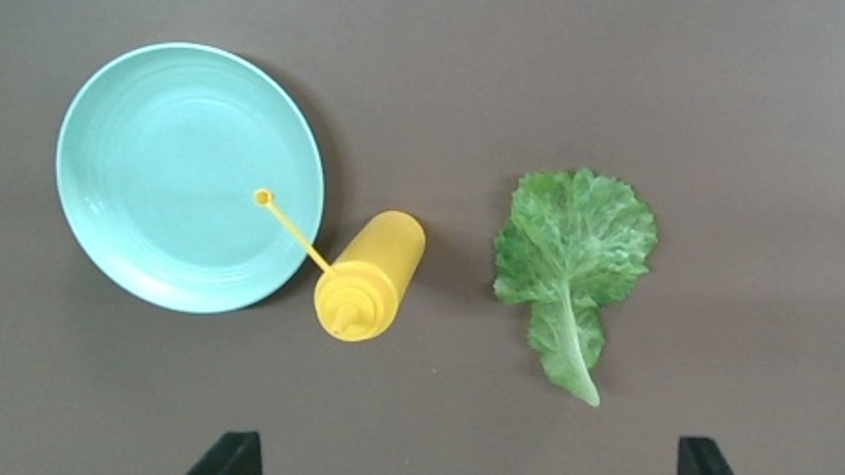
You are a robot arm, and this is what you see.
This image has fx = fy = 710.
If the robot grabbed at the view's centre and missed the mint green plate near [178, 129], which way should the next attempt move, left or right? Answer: Left.
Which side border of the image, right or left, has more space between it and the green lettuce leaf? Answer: Left.
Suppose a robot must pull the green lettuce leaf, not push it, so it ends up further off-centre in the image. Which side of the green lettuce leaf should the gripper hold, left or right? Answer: Right.
